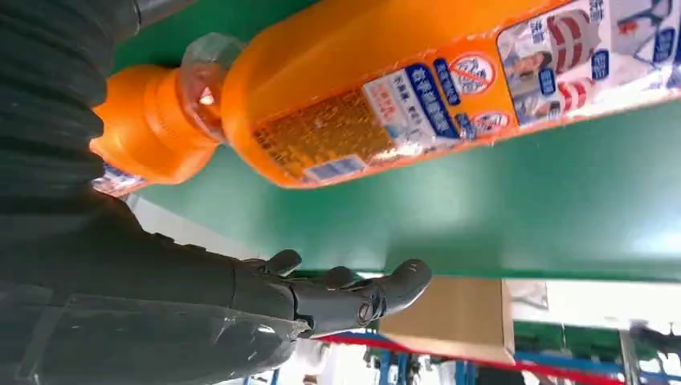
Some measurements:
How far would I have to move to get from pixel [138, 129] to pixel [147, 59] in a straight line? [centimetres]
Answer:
Approx. 4.7 cm
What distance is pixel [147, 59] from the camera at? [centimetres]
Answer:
Approx. 21.7 cm
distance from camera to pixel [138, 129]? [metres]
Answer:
Approx. 0.207 m
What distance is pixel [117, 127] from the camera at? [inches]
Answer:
Approx. 8.1 in
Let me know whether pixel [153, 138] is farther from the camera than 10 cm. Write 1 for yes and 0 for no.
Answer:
1
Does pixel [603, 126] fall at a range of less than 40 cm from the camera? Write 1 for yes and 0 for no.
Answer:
1
